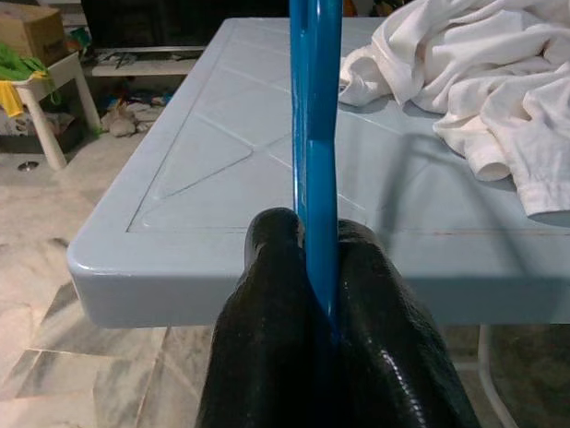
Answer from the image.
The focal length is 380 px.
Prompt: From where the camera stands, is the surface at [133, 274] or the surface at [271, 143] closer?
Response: the surface at [133, 274]

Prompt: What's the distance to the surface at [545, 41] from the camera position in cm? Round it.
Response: 28 cm

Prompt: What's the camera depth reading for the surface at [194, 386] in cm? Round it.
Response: 91 cm

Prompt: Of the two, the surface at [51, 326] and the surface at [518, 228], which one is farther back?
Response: the surface at [51, 326]

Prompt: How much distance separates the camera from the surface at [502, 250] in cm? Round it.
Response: 20 cm

